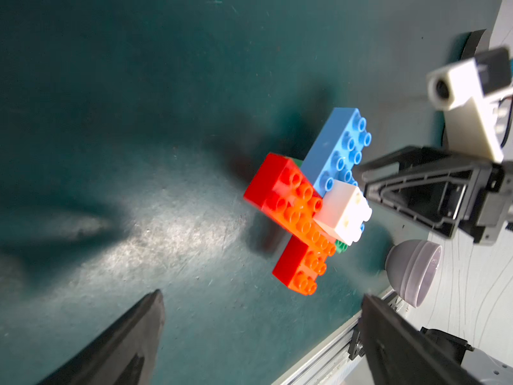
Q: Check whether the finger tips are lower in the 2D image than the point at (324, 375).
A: no
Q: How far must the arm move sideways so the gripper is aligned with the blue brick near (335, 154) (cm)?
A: right by 4.9
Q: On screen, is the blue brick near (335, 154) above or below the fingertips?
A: above
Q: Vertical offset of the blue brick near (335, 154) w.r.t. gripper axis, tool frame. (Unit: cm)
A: up by 4.1
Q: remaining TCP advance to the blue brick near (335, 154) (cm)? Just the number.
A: 7.8
